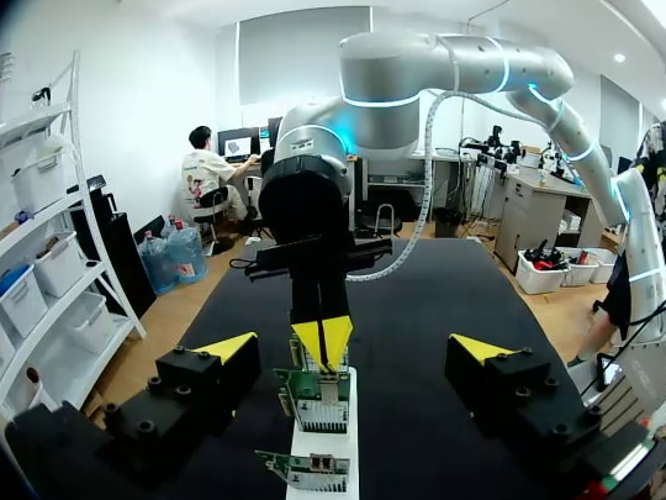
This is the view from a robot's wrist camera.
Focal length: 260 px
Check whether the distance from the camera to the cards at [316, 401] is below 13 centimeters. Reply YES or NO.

NO

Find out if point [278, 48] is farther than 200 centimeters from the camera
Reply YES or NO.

YES

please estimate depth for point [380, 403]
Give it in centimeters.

approximately 30.6 centimeters

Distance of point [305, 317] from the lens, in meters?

approximately 0.193 meters

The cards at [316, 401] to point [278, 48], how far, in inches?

approximately 133.2 inches

